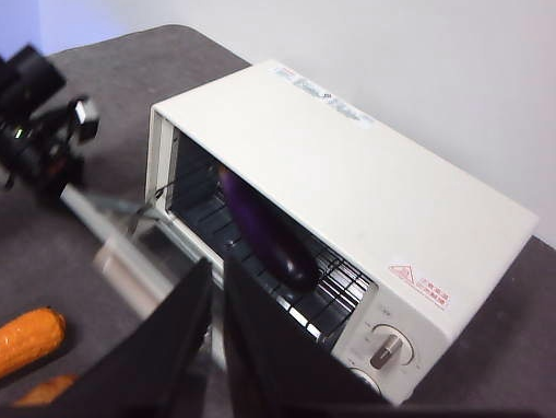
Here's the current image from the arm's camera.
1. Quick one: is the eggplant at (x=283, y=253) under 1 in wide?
Nope.
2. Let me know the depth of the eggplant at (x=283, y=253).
Approximately 54.1 cm.
